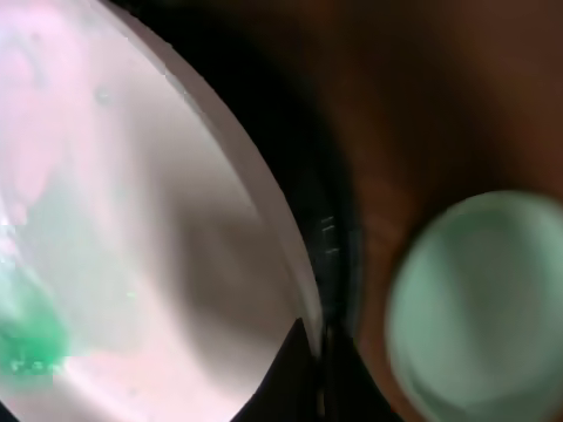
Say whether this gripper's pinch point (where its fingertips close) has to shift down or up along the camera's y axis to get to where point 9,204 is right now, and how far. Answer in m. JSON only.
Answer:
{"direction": "up", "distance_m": 0.037}

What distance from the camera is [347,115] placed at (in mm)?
273

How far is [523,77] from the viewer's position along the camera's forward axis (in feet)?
0.992

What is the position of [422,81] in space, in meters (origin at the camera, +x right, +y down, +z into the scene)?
(0.109, -0.100, 0.284)

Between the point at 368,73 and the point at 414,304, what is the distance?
6.92 inches

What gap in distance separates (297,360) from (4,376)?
16.4 centimetres

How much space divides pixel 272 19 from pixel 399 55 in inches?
3.85

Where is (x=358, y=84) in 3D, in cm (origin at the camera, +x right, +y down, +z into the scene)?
(5.6, -9.2, 27.4)

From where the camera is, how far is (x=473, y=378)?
294 mm

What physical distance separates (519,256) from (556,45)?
186 mm

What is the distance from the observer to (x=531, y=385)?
1.001ft

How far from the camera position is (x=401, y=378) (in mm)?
276

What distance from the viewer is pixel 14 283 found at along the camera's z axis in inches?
6.66

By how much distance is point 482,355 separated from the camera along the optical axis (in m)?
0.295

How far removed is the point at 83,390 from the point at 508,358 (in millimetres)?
306

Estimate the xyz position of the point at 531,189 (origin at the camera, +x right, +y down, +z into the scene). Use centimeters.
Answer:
(21.4, -1.9, 30.7)

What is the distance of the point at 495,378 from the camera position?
29.8 cm

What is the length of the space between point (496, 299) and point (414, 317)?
78mm

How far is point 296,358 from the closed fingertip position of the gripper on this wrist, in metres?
0.023

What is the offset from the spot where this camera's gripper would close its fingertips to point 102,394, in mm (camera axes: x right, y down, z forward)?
(-86, 46, 78)

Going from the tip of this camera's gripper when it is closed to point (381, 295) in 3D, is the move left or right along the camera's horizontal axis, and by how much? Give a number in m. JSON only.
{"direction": "right", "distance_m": 0.068}

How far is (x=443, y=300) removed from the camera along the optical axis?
0.286m
